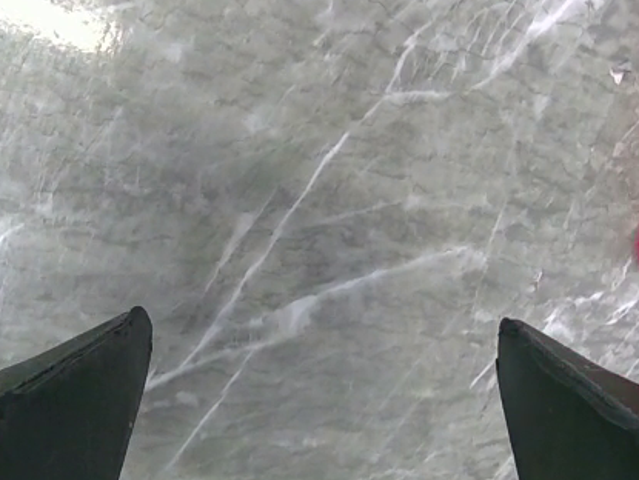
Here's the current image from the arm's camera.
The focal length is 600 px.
Operator: Need the closer of the point at (97, 116) and the point at (511, 459) to the camera. Return JSON.
Robot: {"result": "point at (97, 116)"}
Operator: If you stretched a string from the point at (511, 459) straight to the point at (168, 173), how long would it be? [centimeters] Return JSON.
Robot: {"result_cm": 22.6}
Operator: Which is the more distant of the point at (399, 86) and the point at (610, 120)? Return JSON.
Robot: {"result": "point at (610, 120)"}
Operator: What distance is the point at (601, 53) from the camera at? [centimeters] Return JSON.
Robot: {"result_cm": 27.2}
Operator: please estimate depth for the point at (322, 240)
[centimeters] Return JSON.
Robot: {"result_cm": 24.4}
Operator: what depth is the point at (168, 173) at
[centimeters] Return JSON.
Robot: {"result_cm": 21.8}
Operator: how far is it the point at (610, 120) to the point at (322, 240)
[centimeters] Return JSON.
Robot: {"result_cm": 15.4}
